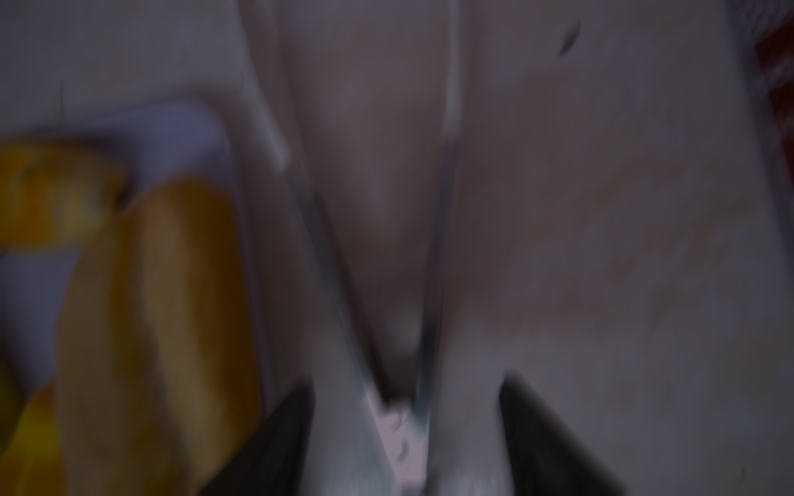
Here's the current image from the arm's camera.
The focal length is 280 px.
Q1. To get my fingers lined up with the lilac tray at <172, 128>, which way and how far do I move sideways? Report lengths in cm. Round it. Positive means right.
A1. -12

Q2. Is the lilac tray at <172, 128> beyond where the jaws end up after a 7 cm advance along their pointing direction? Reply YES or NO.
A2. YES

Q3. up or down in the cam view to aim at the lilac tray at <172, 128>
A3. up

